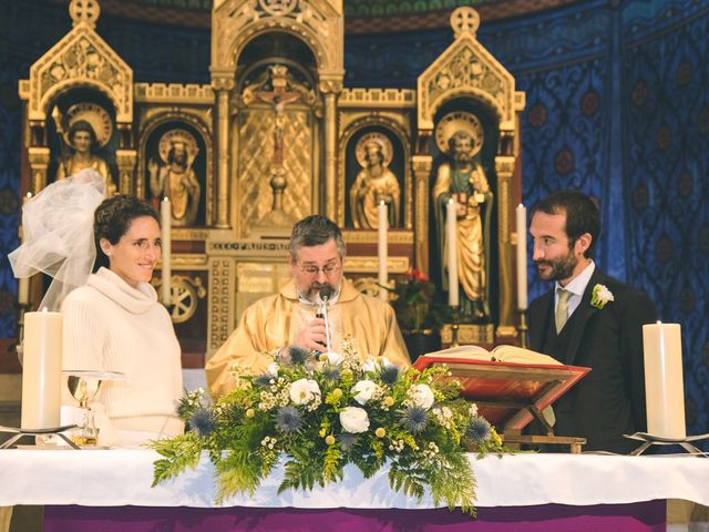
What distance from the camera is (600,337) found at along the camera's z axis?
135 inches

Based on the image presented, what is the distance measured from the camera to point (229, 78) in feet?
20.8

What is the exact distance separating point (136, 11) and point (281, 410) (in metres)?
7.58

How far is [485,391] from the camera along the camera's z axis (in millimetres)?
2830

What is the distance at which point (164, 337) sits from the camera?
141 inches

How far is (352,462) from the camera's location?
8.13ft

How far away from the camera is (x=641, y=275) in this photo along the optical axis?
8367 millimetres

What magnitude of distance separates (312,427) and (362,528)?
27 centimetres

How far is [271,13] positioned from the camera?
6438 mm

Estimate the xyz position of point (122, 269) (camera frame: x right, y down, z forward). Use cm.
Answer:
(-77, 1, 353)

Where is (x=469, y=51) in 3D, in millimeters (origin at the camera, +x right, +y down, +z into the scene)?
(700, -1308, 6484)

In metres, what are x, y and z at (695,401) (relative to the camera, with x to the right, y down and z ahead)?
(2.48, 0.99, 7.73)

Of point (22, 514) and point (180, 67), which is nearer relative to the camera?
point (22, 514)

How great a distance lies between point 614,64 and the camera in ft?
28.7

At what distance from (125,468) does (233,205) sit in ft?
13.3

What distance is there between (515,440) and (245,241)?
365 cm

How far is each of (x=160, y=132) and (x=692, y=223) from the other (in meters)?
3.94

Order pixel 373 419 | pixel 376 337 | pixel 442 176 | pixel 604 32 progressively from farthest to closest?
1. pixel 604 32
2. pixel 442 176
3. pixel 376 337
4. pixel 373 419

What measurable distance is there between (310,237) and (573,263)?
0.90 metres

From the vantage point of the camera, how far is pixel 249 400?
8.24ft

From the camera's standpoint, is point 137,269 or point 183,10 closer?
point 137,269

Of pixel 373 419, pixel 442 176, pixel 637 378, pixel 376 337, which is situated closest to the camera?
pixel 373 419

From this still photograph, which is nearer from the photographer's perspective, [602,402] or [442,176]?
[602,402]
